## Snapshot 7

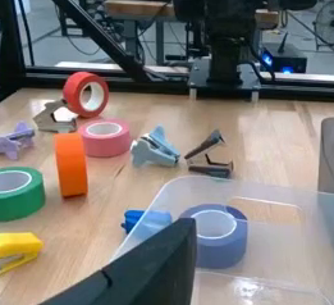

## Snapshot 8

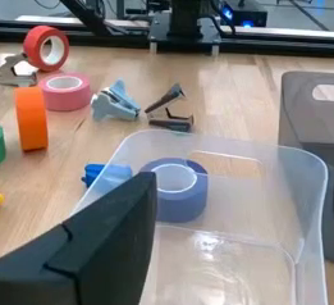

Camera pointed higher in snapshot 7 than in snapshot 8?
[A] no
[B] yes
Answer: [B] yes
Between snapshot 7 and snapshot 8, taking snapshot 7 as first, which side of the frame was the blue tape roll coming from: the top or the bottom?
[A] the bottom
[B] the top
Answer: [A] the bottom
